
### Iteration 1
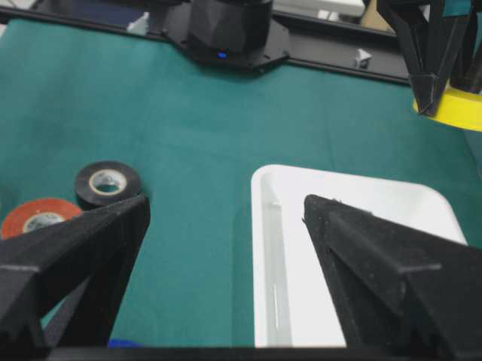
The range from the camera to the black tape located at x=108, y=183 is 49.6 cm.
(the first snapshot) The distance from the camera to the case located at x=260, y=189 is 48.4 cm.

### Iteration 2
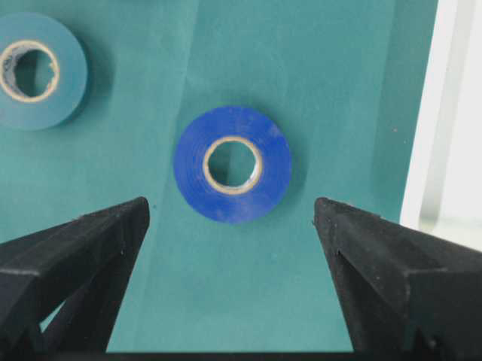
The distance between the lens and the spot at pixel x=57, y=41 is 28.4 cm.

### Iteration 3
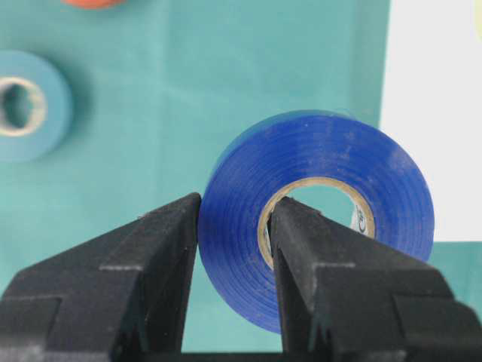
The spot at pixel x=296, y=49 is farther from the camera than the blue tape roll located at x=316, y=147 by 17.2 cm.
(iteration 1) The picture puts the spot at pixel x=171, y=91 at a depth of 64.0 cm.
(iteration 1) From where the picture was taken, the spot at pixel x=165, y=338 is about 39.4 cm away.
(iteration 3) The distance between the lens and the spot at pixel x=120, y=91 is 32.0 cm.
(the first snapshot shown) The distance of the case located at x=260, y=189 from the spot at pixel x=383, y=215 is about 15.8 cm.
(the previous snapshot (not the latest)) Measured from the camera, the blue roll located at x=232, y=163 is 31.2 cm away.
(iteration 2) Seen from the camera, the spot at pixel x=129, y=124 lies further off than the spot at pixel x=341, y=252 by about 18.3 cm.
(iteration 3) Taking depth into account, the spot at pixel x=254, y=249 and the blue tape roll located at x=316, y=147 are 3.7 cm apart.
